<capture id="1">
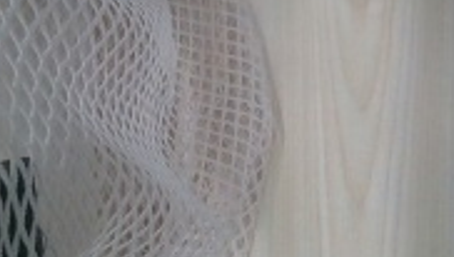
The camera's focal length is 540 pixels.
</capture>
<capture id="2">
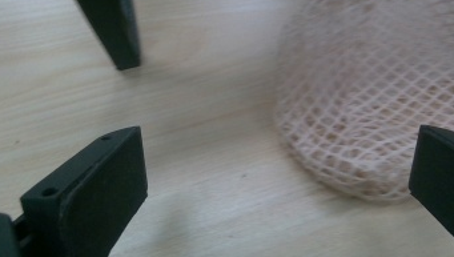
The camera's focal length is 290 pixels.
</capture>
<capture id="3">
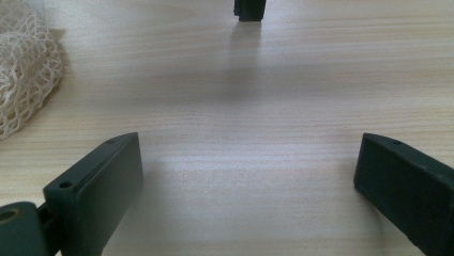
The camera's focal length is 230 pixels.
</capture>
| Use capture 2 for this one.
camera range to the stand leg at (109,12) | 0.116 meters |
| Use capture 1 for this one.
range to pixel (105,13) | 0.213 meters |
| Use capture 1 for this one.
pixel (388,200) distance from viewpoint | 0.216 meters |
